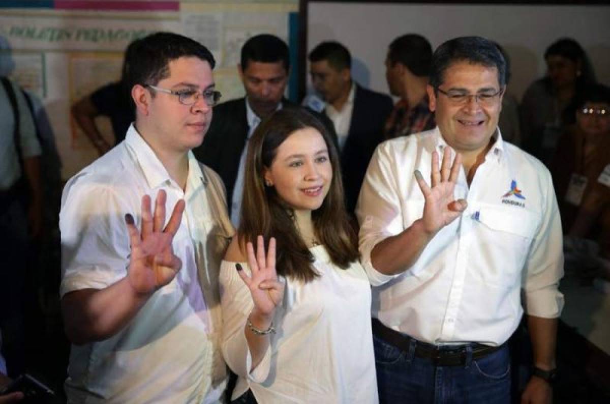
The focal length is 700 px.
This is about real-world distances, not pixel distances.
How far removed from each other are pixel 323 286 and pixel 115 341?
0.53 m

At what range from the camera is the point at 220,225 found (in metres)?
1.97

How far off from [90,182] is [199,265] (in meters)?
0.36

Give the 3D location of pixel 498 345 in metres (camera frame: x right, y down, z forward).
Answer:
(0.56, 0.42, 2.04)

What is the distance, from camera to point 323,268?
1.84 meters

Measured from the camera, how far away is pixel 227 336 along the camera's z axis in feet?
5.83

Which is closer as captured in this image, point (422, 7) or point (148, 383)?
point (148, 383)

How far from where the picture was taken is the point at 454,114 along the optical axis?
2.01 meters

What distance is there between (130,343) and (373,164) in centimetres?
87

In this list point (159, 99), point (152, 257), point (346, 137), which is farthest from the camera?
point (346, 137)

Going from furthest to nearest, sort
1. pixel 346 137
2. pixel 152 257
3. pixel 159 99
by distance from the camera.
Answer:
1. pixel 346 137
2. pixel 159 99
3. pixel 152 257

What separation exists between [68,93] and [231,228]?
2.59 m

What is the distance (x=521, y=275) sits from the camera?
2.15 meters

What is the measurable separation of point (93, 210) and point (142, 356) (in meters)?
0.39

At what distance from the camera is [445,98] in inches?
79.7

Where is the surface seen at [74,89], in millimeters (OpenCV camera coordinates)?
(-1375, -672, 4188)

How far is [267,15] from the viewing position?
4191mm

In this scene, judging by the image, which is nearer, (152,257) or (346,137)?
(152,257)

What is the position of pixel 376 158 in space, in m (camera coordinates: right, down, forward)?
(0.22, -0.13, 2.10)

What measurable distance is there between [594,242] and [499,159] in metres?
1.20

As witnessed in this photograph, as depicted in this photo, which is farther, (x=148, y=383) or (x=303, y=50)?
(x=303, y=50)

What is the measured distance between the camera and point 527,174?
2.07 meters

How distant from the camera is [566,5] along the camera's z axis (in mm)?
4328
